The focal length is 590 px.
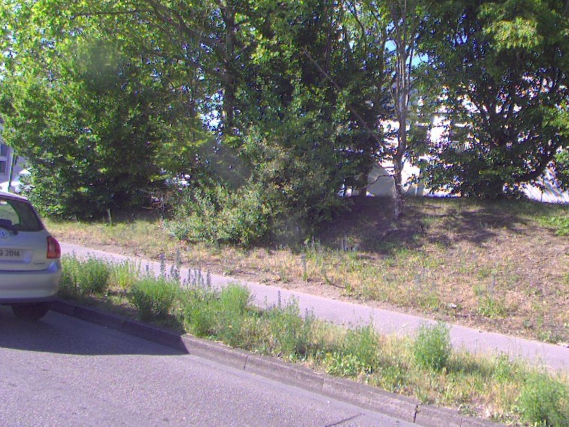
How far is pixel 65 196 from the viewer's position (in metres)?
17.5

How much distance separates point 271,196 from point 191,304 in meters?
5.51

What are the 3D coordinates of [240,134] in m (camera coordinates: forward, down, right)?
(16.83, -2.10, -1.17)

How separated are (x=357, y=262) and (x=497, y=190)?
465 centimetres

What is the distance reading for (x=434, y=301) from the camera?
985cm

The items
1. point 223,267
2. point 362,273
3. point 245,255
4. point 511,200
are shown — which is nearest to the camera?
point 362,273

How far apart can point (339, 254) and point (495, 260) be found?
3181 mm

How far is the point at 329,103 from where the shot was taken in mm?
15844

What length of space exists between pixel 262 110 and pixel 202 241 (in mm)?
4513

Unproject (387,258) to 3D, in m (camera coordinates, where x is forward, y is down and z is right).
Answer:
(12.33, 0.92, 2.19)

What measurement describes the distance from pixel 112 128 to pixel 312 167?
6097 millimetres

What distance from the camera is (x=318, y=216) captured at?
1443cm

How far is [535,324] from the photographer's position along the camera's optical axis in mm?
8885

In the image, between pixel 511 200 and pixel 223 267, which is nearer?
pixel 223 267

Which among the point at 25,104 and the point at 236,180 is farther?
the point at 25,104

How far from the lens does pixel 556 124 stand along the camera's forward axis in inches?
444

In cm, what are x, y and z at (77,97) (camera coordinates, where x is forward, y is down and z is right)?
(1679, -297, -547)

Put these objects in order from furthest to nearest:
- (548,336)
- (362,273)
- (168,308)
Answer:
(362,273) → (548,336) → (168,308)

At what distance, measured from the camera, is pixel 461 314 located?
9.52 metres

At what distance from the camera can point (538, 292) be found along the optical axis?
32.9ft

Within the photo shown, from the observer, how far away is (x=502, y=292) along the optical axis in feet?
33.6

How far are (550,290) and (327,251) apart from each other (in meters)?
4.95
